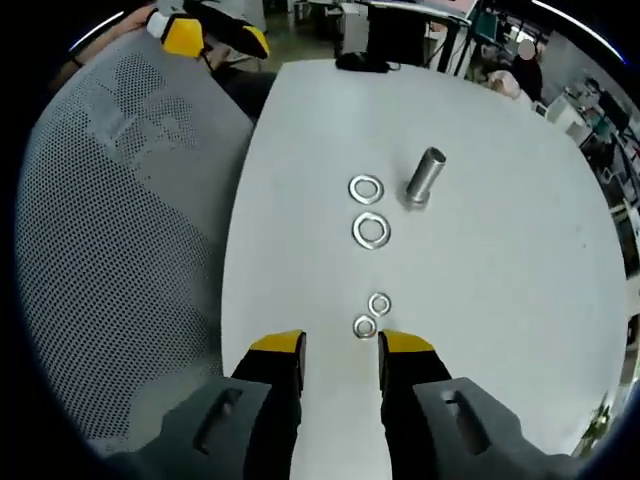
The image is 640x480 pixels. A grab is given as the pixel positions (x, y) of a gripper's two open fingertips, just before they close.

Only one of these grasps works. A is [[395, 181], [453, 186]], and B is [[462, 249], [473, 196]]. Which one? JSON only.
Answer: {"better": "A", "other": "misses"}

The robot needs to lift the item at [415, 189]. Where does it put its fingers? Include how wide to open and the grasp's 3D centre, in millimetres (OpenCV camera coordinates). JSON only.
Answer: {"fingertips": [[404, 167], [443, 190]], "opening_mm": 41, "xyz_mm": [81, -53, 171]}

